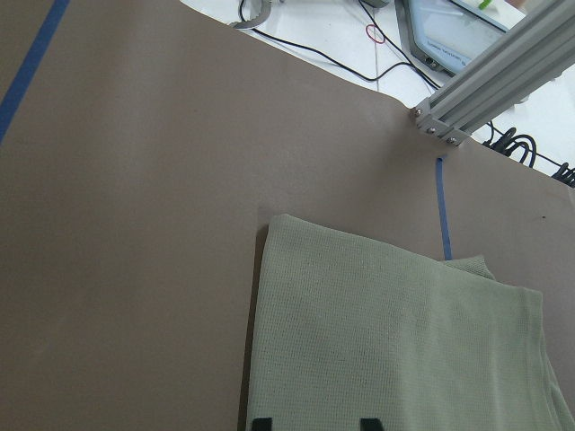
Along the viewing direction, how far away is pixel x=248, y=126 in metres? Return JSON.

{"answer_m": 0.37}

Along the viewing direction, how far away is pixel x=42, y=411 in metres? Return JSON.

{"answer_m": 0.22}

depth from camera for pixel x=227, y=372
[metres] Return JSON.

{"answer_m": 0.28}

